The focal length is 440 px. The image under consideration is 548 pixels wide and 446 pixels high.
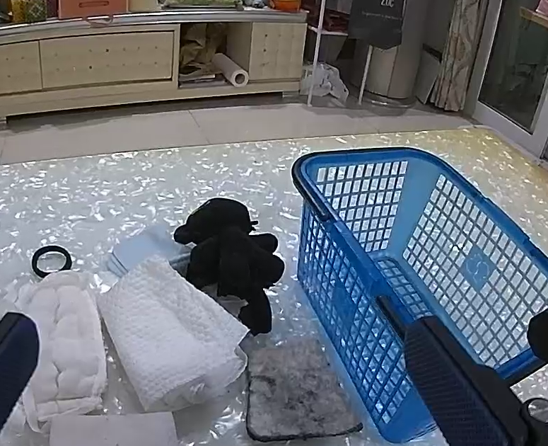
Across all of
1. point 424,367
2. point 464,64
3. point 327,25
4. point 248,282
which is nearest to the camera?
point 424,367

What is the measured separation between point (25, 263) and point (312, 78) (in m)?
1.795

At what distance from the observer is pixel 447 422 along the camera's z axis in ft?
0.287

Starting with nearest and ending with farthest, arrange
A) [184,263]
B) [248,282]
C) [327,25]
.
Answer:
[248,282]
[184,263]
[327,25]

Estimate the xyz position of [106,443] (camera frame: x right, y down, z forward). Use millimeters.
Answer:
(-115, 163, 268)

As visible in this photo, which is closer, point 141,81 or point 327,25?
point 141,81

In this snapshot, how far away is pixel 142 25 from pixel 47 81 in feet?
1.466

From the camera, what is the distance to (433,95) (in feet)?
7.300

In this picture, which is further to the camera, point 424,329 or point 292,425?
point 292,425

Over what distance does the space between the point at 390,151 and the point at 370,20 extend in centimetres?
161.1

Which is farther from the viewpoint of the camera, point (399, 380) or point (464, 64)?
point (464, 64)

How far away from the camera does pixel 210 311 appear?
0.370 meters

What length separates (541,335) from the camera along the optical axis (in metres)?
0.128

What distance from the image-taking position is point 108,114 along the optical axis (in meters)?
1.671

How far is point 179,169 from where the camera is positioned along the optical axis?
60.8cm

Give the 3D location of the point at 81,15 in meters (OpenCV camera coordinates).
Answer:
(-0.712, -0.778, 1.381)

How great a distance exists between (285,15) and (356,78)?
1.869ft

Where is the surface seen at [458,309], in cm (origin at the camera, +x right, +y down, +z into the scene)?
(19.6, 9.2, 42.3)

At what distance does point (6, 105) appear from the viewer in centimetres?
144.7

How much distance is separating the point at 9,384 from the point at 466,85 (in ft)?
8.234

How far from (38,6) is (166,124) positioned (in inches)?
27.57

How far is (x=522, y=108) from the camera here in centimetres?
206.1

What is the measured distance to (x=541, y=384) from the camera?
0.377m
